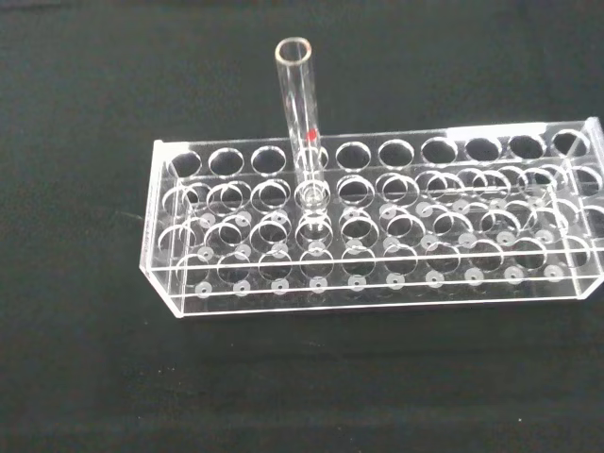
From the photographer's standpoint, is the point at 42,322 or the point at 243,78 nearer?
the point at 42,322

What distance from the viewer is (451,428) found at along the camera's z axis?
31.7cm

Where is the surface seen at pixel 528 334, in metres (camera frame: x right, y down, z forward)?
(0.131, 0.063, 0.342)

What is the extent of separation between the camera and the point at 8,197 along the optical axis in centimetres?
40.3

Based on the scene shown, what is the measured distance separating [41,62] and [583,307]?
1.424 feet

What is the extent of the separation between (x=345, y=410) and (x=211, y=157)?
161 millimetres

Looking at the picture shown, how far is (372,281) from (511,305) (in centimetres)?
8.8

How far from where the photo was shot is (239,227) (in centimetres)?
32.8

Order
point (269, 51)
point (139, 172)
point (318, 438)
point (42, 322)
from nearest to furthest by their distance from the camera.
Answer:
1. point (318, 438)
2. point (42, 322)
3. point (139, 172)
4. point (269, 51)

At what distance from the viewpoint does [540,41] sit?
456 mm

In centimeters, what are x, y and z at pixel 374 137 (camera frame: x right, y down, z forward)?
(3.9, -5.1, 32.3)

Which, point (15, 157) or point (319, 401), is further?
point (15, 157)

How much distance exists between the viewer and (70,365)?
0.343 metres

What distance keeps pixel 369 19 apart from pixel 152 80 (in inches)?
7.16

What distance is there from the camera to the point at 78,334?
0.352 m

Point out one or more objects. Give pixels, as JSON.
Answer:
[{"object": "clear plastic rack", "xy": [377, 226]}, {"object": "clear test tube", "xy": [299, 100]}]

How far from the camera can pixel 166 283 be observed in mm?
315

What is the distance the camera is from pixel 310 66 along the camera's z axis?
255 millimetres
